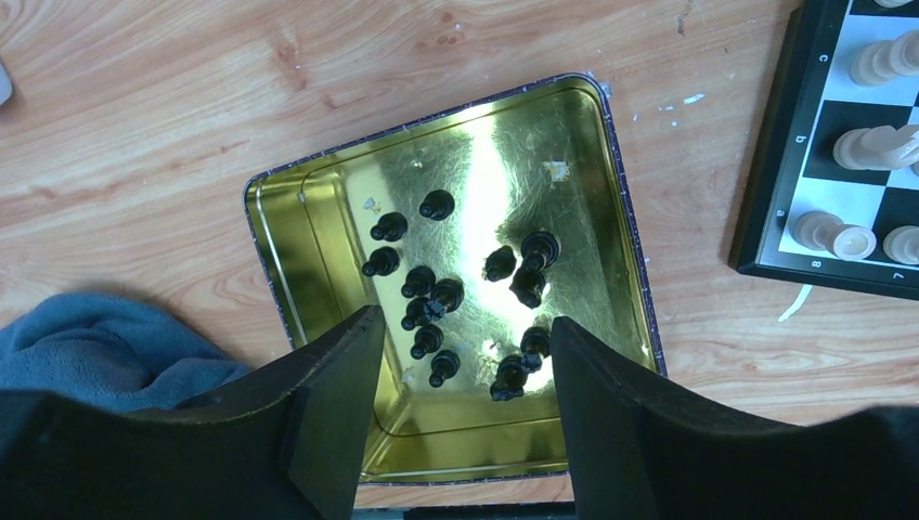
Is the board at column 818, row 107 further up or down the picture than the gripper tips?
up
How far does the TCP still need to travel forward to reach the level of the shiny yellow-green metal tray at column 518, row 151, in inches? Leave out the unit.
4.4
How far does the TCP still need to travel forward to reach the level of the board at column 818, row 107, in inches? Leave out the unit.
3.7
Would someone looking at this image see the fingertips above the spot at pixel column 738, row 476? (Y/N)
Y
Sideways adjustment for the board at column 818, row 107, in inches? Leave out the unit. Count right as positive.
+5.7
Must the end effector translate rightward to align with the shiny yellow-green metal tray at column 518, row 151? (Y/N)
Y
